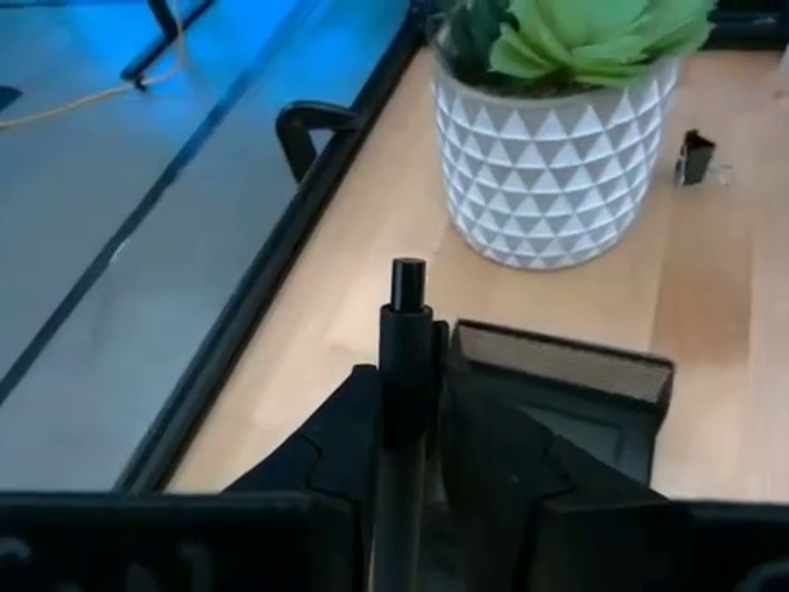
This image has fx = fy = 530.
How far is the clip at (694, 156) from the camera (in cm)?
32.0
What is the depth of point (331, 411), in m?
0.082
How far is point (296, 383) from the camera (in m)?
0.335
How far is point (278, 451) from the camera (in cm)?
6.9
